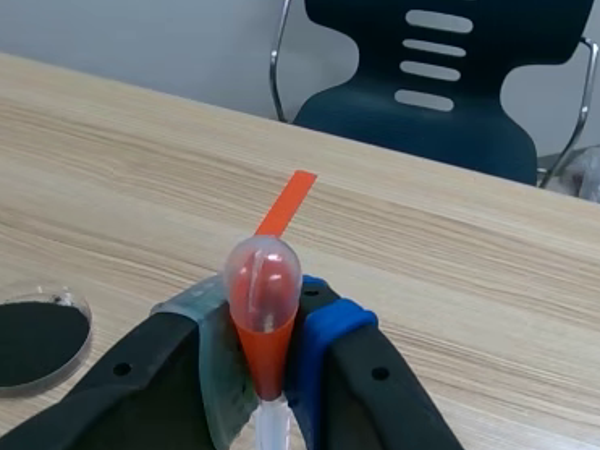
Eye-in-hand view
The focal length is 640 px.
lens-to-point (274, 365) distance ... 10.8 centimeters
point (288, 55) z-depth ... 123.4 centimeters
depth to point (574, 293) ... 46.2 centimeters
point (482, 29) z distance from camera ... 103.7 centimeters
